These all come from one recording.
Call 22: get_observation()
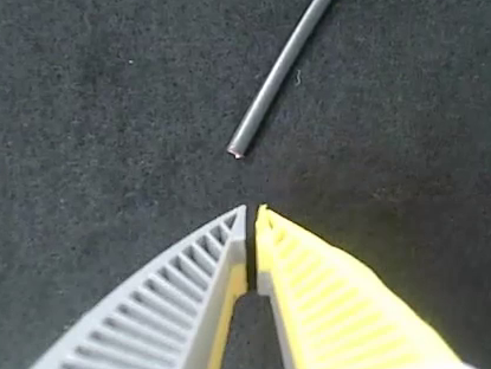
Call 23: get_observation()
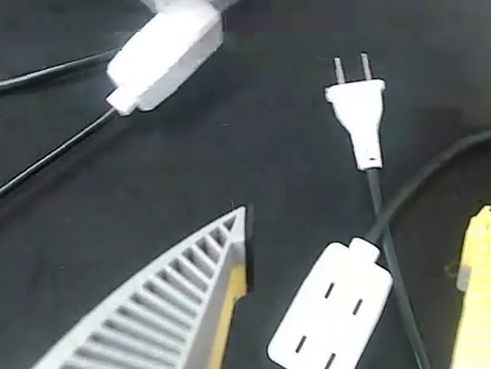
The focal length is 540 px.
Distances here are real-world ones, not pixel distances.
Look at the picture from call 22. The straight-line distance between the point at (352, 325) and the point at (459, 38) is 3.3 inches.
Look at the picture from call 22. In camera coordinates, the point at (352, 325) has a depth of 3.6 inches.
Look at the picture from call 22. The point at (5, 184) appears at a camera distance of 5.8 inches.
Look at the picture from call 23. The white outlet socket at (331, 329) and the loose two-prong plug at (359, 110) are 3.7 inches apart.
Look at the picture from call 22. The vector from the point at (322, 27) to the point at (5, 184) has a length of 3.7 inches.
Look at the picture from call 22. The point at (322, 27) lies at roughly 5.5 inches from the camera.
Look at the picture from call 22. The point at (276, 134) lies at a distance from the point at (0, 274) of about 3.2 inches.
